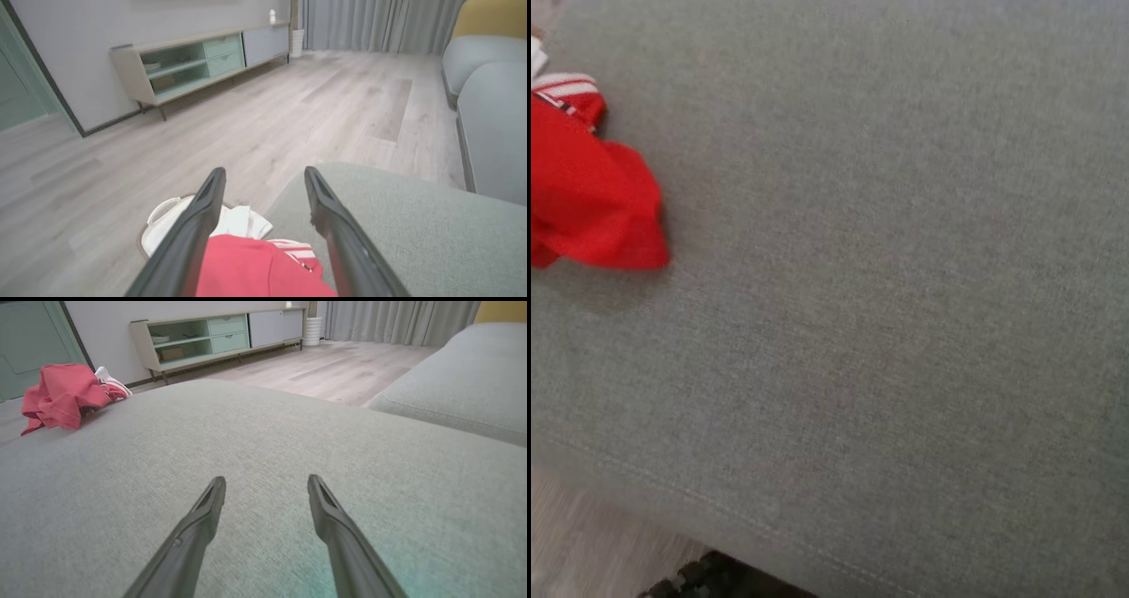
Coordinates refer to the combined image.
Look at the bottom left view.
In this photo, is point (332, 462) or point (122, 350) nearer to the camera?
point (332, 462)

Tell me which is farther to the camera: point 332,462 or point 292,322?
point 292,322

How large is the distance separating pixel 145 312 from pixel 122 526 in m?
2.300

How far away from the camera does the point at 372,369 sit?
1779mm

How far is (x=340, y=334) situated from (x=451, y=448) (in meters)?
3.852

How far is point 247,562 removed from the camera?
11.2cm

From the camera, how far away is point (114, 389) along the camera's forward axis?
403mm

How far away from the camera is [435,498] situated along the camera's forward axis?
5.23 inches

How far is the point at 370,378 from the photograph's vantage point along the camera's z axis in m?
1.593

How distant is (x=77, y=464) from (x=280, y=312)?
267.0 cm

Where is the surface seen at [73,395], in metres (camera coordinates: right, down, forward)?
(-0.280, -0.103, 0.288)

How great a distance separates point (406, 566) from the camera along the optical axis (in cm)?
10.1

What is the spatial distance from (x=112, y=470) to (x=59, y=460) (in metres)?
0.104

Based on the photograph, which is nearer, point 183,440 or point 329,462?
point 329,462

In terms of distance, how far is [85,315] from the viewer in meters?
1.471

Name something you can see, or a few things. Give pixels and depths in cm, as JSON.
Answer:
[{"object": "cloth", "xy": [266, 478], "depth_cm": 16.3}]

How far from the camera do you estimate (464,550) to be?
4.08 inches

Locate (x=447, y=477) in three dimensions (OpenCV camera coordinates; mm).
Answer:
(140, 8, 150)
